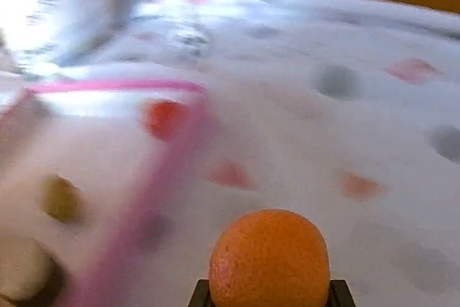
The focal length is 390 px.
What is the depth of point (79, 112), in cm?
29.6
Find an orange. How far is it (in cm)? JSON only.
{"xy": [270, 271], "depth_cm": 9.8}
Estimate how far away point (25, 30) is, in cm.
35.0
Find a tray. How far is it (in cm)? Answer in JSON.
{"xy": [82, 130], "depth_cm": 28.0}
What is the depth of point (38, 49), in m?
0.370
